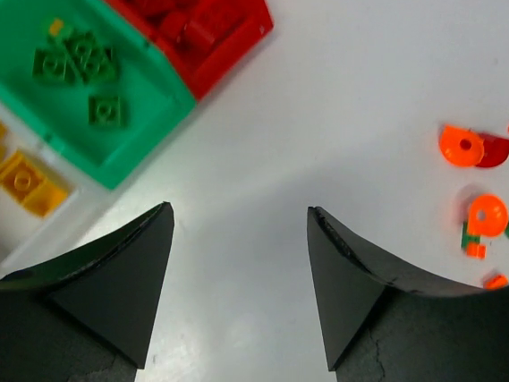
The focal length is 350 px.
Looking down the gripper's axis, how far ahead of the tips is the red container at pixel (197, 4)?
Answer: 11.5 inches.
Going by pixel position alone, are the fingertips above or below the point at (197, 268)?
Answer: Above.
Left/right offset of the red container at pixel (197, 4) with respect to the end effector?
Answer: Left by 2.3 inches.
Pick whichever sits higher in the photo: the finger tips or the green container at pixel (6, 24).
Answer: The green container at pixel (6, 24).
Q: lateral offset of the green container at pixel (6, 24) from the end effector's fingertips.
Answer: Left by 8.6 inches.
